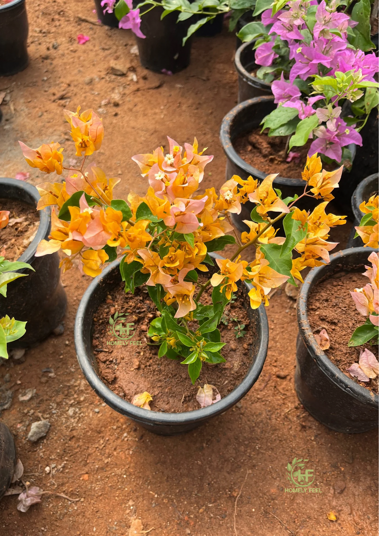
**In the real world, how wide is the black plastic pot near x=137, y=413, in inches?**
10in.

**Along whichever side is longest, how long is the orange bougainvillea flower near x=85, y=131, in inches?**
2in.

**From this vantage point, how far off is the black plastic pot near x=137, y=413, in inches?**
31in.

